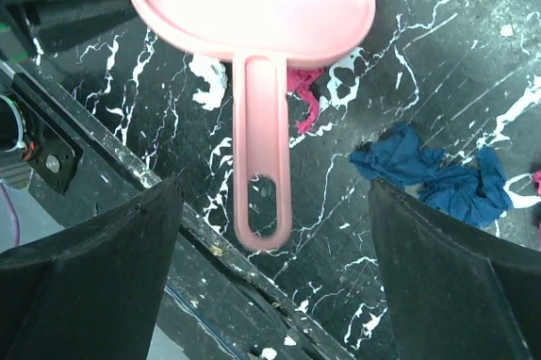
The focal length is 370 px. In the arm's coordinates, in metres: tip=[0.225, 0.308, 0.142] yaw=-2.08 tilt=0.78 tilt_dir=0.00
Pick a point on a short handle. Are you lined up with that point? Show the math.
Short handle: at (261, 140)
Spot straight below the gripper: (273, 186)
Offset right in the picture ≈ -0.004 m
Offset up in the picture ≈ 0.020 m
Picture right, in the arm's axes = (cos(yaw), sin(yaw)) = (cos(-2.08), sin(-2.08)) = (-0.487, -0.873)
Picture up, in the arm's axes = (-sin(yaw), cos(yaw)) = (0.873, -0.487)
Move = offset right × picture right + offset up × picture up = -0.004 × (-0.487, -0.873) + 0.020 × (0.873, -0.487) = (0.019, -0.006) m
New position = tip + move = (0.225, 0.308) + (0.019, -0.006) = (0.244, 0.302) m
Distance to move = √(0.019² + (-0.006)²) = 0.01992 m
Lined up (within 0.02 m)? 0.01992 < 0.02, so yes
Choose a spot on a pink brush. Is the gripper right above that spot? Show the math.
Pink brush: at (268, 16)
Spot straight below the gripper: (273, 186)
Offset right in the picture ≈ -0.014 m
Offset up in the picture ≈ 0.069 m
Picture right, in the arm's axes = (cos(yaw), sin(yaw)) = (cos(-2.08), sin(-2.08)) = (-0.487, -0.873)
Picture up, in the arm's axes = (-sin(yaw), cos(yaw)) = (0.873, -0.487)
Move = offset right × picture right + offset up × picture up = -0.014 × (-0.487, -0.873) + 0.069 × (0.873, -0.487) = (0.067, -0.021) m
New position = tip + move = (0.225, 0.308) + (0.067, -0.021) = (0.292, 0.287) m
Distance to move = √(0.067² + (-0.021)²) = 0.070 m
Lined up (within 0.02 m)? 0.070 ≥ 0.02, so no
